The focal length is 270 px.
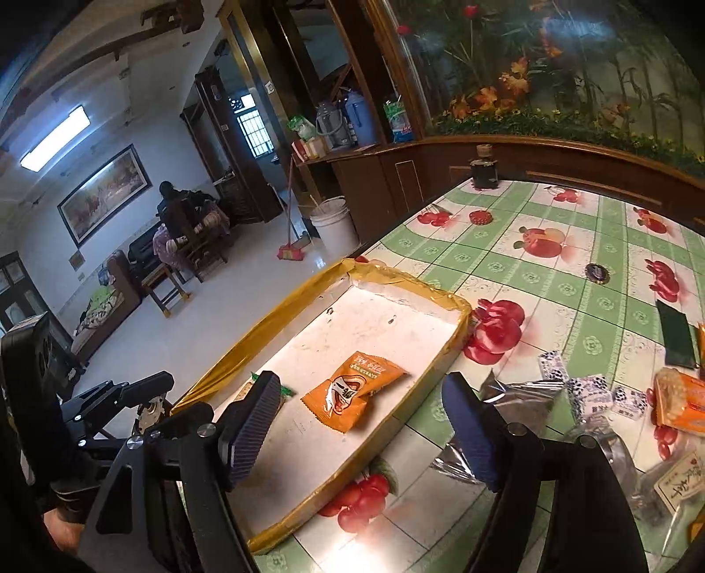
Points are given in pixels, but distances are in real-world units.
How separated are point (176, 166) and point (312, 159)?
3.586 m

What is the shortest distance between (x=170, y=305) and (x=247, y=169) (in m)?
2.030

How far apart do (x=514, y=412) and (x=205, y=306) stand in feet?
8.410

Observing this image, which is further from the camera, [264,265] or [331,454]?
[264,265]

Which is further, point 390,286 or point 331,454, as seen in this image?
point 390,286

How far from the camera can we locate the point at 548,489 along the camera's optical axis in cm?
12.2

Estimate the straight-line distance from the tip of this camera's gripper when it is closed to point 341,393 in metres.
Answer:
0.109

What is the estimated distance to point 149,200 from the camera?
335.8cm

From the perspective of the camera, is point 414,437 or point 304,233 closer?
point 414,437

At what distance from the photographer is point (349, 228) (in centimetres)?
194.0

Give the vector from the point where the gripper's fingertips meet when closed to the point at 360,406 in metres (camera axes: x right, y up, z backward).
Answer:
(-0.001, -0.046, -0.079)

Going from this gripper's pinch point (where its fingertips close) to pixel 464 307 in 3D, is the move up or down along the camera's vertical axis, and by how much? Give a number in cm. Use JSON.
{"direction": "up", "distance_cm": 3.3}

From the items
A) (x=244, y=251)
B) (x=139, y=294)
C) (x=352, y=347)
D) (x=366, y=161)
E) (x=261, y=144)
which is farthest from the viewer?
(x=261, y=144)

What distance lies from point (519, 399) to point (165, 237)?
11.109 ft

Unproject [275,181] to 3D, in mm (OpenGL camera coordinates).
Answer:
(-1216, 1769, -3514)

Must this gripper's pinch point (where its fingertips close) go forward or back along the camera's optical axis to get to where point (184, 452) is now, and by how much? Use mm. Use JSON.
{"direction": "back", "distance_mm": 68}

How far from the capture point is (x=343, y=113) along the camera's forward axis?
1366 mm

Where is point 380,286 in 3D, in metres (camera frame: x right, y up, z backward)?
(0.025, 0.020, -0.322)

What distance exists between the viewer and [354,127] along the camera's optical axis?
139.1cm

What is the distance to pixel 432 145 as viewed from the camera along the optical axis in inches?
46.28

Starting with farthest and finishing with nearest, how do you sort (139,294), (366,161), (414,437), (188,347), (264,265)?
(139,294) → (264,265) → (188,347) → (366,161) → (414,437)

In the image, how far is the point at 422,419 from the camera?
0.205 metres

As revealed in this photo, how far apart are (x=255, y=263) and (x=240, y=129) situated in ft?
6.697

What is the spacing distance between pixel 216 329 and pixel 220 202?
2.916m

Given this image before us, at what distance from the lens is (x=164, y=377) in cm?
18.4

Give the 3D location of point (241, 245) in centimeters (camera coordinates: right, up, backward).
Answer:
(-149.5, 74.0, -315.9)

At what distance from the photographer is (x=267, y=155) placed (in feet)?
13.790
